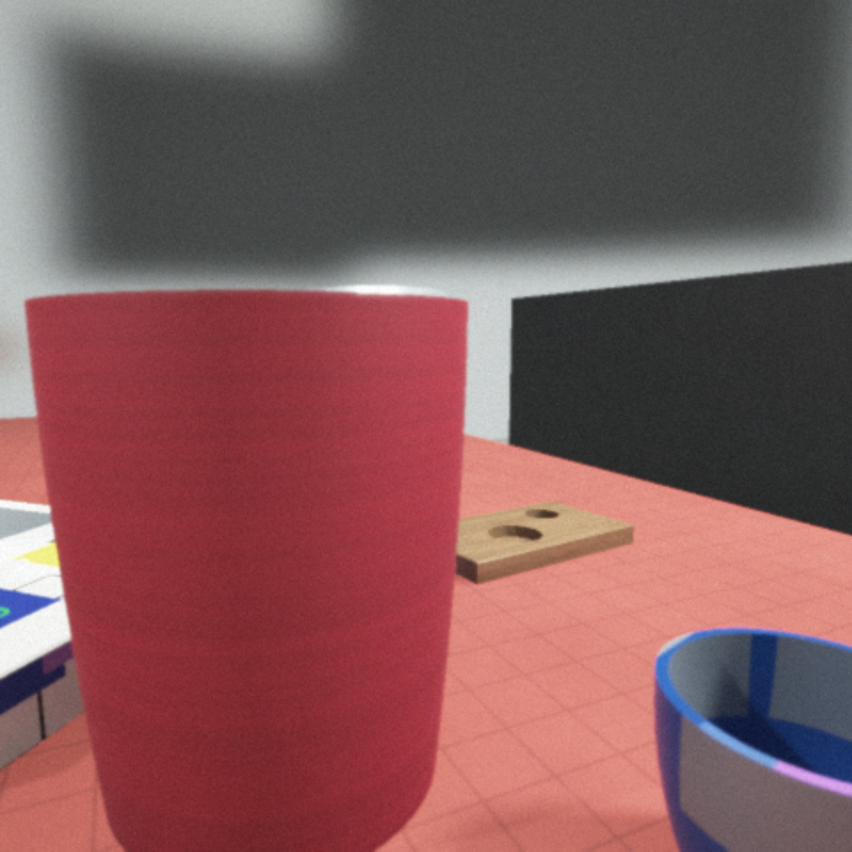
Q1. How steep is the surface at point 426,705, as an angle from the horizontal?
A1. 84°

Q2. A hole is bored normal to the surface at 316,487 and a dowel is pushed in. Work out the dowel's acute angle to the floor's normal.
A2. 87°

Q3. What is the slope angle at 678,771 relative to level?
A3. 85°

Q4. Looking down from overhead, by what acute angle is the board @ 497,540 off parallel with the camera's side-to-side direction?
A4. 34°

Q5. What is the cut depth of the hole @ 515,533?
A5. 6 millimetres

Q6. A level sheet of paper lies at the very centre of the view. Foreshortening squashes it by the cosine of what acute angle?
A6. 82°

